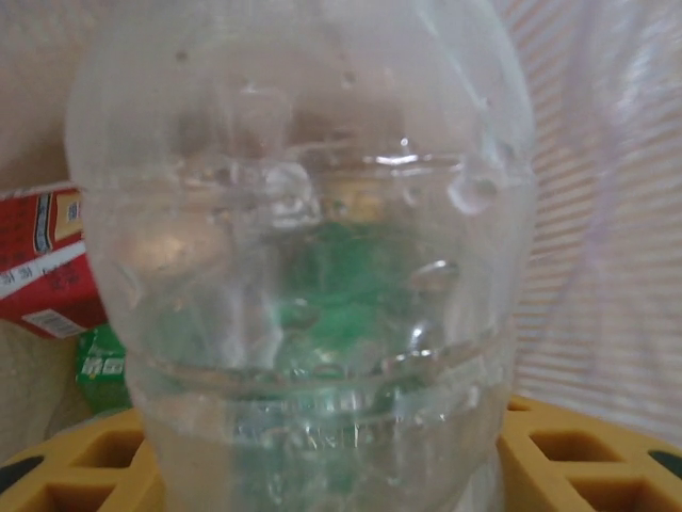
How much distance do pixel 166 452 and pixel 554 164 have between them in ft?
0.511

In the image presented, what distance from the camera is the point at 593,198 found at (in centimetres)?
14.4

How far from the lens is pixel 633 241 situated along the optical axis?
0.134 metres

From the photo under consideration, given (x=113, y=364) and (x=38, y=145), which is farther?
(x=113, y=364)

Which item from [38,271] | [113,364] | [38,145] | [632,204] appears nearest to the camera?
[632,204]

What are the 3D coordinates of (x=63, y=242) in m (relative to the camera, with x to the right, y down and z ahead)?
(-0.104, -0.004, 0.156)

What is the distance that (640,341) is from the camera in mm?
135

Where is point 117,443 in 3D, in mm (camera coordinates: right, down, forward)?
(-38, 33, 71)

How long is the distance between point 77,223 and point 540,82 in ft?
0.587

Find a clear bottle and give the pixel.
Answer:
(309, 298)

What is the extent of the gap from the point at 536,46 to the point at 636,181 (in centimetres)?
5.5

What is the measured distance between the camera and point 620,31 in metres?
0.118

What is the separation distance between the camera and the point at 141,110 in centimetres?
10.9

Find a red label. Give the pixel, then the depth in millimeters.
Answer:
[43,256], 156 millimeters

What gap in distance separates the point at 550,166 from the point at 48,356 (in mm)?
251

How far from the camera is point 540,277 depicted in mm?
172

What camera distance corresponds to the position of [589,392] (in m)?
0.153

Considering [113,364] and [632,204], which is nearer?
[632,204]

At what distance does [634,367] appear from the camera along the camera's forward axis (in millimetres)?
137
